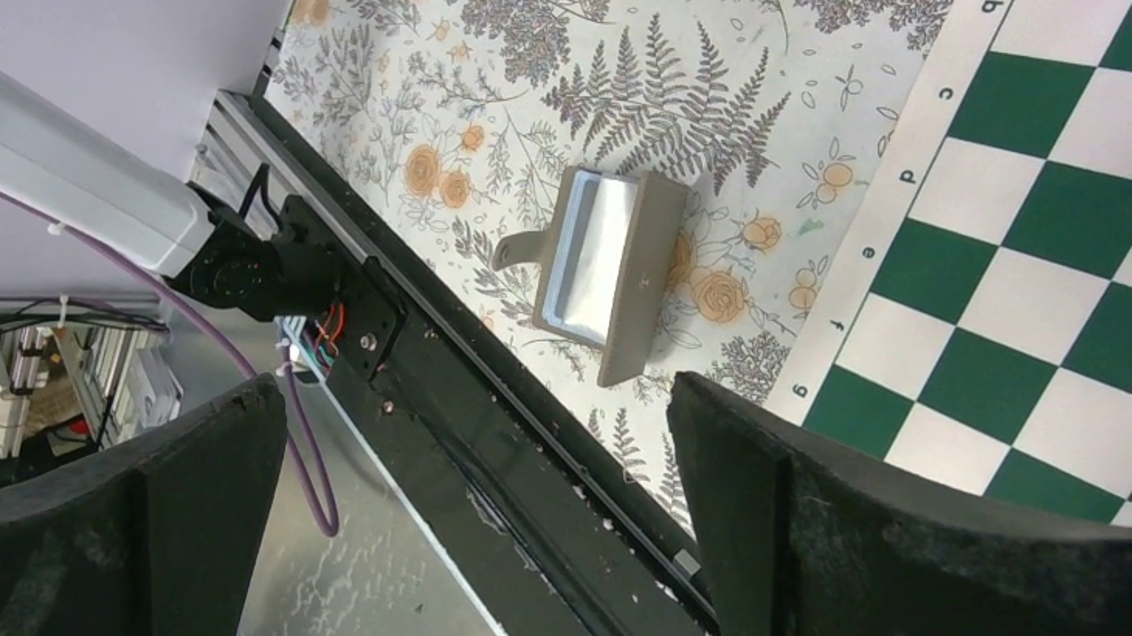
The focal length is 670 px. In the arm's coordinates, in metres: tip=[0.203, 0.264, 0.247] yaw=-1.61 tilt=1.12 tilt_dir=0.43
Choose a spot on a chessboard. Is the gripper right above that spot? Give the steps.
Chessboard: at (955, 371)
Spot straight below the gripper: (818, 357)
Offset right in the picture: about 0.055 m
Offset up in the picture: about -0.005 m
Picture right, in the arm's axes = (cos(yaw), sin(yaw)) = (cos(-1.61), sin(-1.61)) = (-0.039, -0.999)
Picture up, in the arm's axes = (-sin(yaw), cos(yaw)) = (0.999, -0.039)
Move = offset right * picture right + offset up * picture up = 0.055 * (-0.039, -0.999) + (-0.005) * (0.999, -0.039) = (-0.007, -0.055) m
Target = tip + move = (0.203, 0.264) + (-0.007, -0.055) = (0.196, 0.209) m
Length of the move = sqrt((-0.007)^2 + (-0.055)^2) = 0.055 m
Lined up (within 0.02 m)? 0.055 >= 0.02, so no
